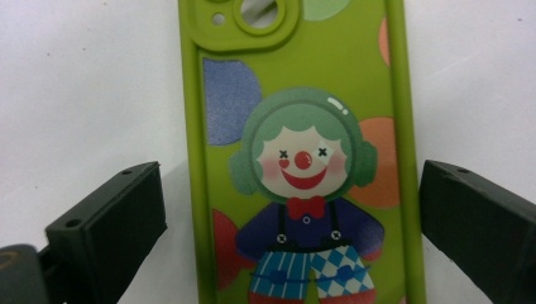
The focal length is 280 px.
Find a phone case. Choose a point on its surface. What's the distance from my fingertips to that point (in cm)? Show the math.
Where the fingertips would meet: at (291, 170), depth ≈ 11.4 cm
Phone case: at (298, 103), depth ≈ 9.9 cm
Ahead = object depth - fingertip depth = 9.9 - 11.4 = -1.5 cm
Right of the fingertips ≈ 0.2 cm
Down from the fingertips ≈ -2.5 cm
Distance = √(ahead² + right² + down²) = √((-1.5)² + 0.2² + (-2.5)²) = 2.9 cm
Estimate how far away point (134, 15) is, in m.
0.108
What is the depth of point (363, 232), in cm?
9.6
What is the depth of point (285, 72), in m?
0.100
